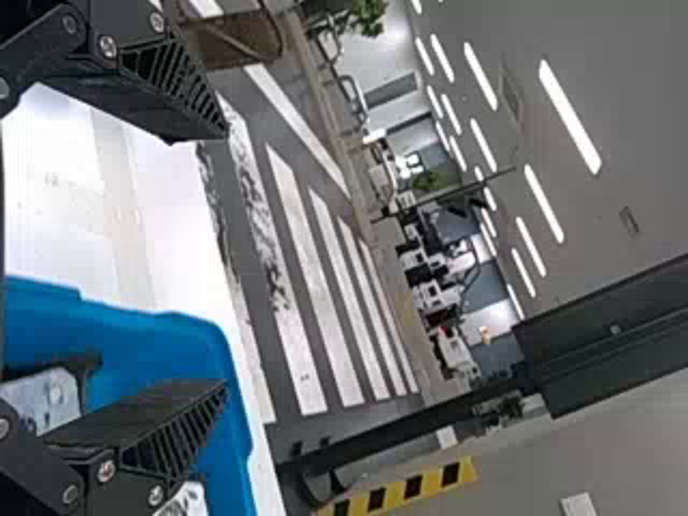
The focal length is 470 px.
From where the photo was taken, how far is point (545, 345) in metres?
1.520

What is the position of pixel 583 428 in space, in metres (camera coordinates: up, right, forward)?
(-0.775, 1.083, 2.004)

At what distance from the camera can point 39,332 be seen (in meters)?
0.309

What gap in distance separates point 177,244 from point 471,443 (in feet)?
7.879

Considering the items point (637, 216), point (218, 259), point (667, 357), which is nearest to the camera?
point (218, 259)

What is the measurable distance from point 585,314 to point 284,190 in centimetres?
291.7

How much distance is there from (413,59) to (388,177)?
183.6cm

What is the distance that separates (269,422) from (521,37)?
4715mm

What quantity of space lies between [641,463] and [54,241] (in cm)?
231.9

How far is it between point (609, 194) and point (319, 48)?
488.3 cm

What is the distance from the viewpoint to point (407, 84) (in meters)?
6.997

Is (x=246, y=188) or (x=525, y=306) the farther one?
(x=525, y=306)

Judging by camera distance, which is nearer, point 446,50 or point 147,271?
point 147,271

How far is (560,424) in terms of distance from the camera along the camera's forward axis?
210.9cm

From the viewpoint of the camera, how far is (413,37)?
6.893 m

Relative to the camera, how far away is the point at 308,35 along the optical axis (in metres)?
7.108

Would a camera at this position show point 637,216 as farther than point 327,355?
Yes

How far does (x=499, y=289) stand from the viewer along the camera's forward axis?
7.386m

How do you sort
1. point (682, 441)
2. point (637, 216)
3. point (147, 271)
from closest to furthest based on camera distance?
point (147, 271)
point (682, 441)
point (637, 216)

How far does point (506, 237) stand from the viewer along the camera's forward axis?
7264 millimetres

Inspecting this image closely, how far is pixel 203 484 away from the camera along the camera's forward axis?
384 mm

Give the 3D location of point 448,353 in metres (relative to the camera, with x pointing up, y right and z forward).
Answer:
(-1.555, 1.702, 7.468)

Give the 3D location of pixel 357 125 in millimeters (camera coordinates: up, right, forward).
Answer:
(1997, 224, 7041)
